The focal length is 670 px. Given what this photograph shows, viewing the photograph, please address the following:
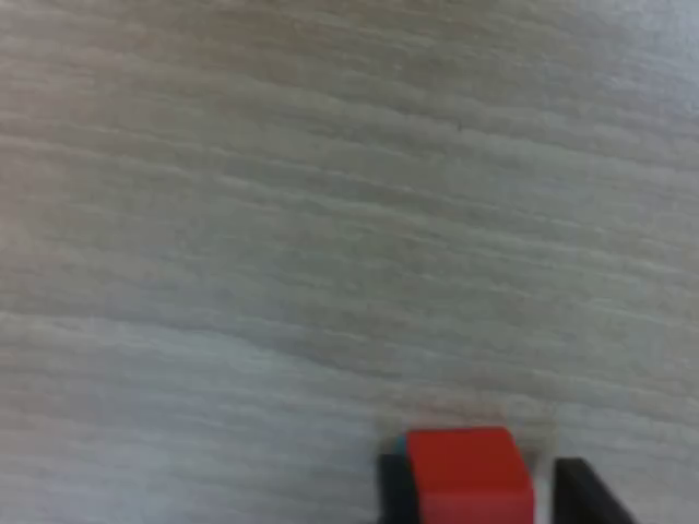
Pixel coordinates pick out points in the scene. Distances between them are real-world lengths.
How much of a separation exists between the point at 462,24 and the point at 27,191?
0.328 ft

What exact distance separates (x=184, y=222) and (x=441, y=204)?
5.8 cm

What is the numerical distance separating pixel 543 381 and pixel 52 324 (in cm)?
11.7

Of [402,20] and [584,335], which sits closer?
[402,20]

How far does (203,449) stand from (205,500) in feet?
0.05

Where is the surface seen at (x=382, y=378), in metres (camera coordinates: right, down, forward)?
(0.008, 0.028, 0.162)

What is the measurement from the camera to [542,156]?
5.75 inches

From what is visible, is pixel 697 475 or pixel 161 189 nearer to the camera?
pixel 161 189

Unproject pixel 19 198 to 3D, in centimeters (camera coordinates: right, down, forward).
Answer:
(-7.2, -1.5, 14.9)

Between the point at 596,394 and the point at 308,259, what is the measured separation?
0.08 m

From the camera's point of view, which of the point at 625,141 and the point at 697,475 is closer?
the point at 625,141

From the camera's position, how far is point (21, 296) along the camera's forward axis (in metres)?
0.15

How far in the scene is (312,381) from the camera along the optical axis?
0.533 ft

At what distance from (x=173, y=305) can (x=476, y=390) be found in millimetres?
76

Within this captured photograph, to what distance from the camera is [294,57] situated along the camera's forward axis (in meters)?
0.14

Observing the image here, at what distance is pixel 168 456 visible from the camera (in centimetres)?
16.8

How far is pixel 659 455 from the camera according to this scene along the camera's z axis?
6.63 inches

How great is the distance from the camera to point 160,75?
0.14 m

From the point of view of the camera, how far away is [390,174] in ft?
0.48

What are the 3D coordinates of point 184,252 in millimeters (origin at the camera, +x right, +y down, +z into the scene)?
(-37, -3, 152)

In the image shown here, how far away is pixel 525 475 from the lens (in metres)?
0.15
